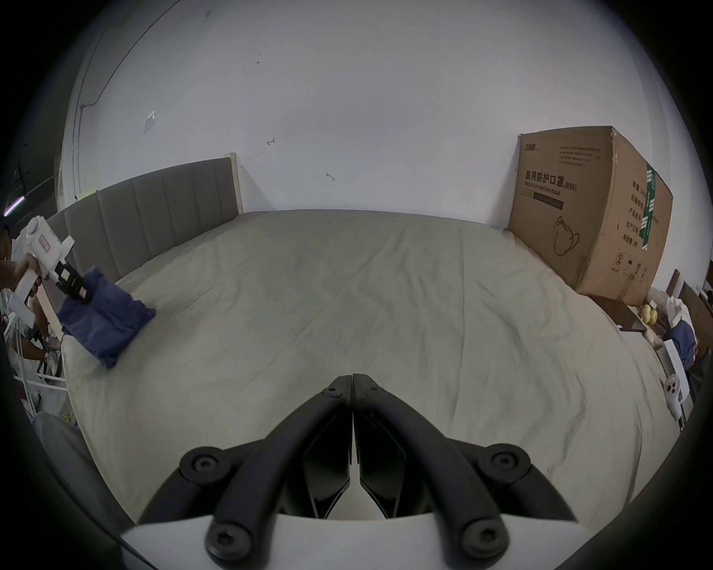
**Question:** What distance is there between the surface at (x=298, y=220) and the surface at (x=506, y=261) (centimeters)?
**Answer:** approximately 77.9 cm

**Question:** Depth check: is the surface at (x=266, y=380) in front of the surface at (x=506, y=261) from the camera's point of view? Answer yes or no.
**Answer:** yes

**Question:** From the camera's point of view, which is nearer: the surface at (x=287, y=424) or the surface at (x=298, y=220)?
**Answer:** the surface at (x=287, y=424)

**Question:** What's the difference between how far the surface at (x=449, y=158) is and how far the surface at (x=264, y=458) is from the camera (centimeters)?
**Answer:** approximately 75.0 cm

**Question:** What depth would a depth sensor at the camera report for the surface at (x=196, y=426) (centimeters)?
**Answer:** approximately 15.6 cm

